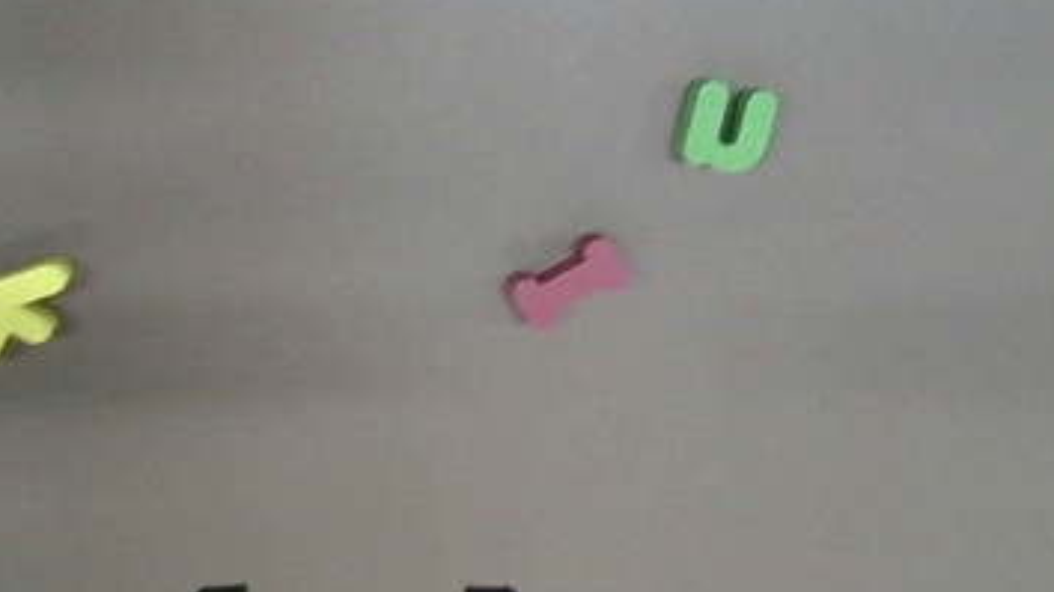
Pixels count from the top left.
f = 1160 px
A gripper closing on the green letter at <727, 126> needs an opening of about 1 in.
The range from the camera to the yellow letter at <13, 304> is 12 in.
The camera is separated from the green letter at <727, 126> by 13 in.
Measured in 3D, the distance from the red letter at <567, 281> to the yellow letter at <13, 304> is 6 in.
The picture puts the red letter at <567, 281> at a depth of 13 in.
